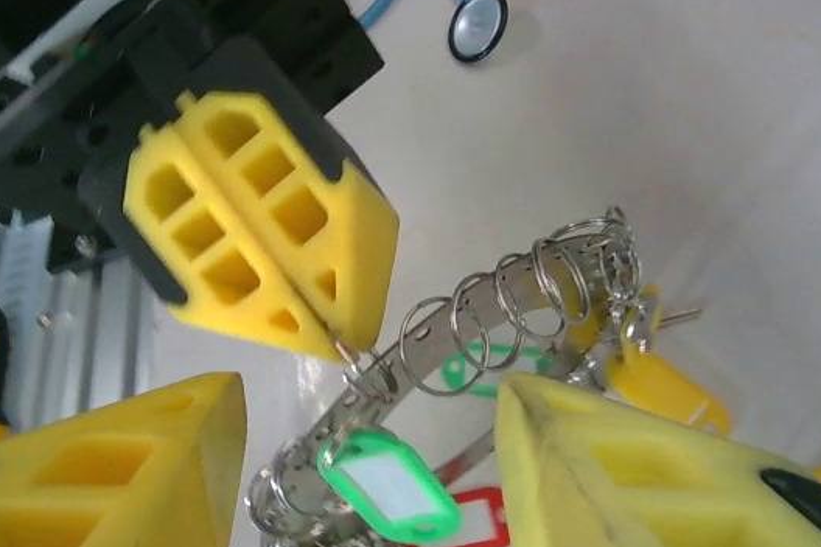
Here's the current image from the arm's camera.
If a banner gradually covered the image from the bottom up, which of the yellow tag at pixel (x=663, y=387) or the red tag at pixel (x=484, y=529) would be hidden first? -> the red tag
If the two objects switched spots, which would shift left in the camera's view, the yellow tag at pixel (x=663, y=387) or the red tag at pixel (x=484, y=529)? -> the yellow tag
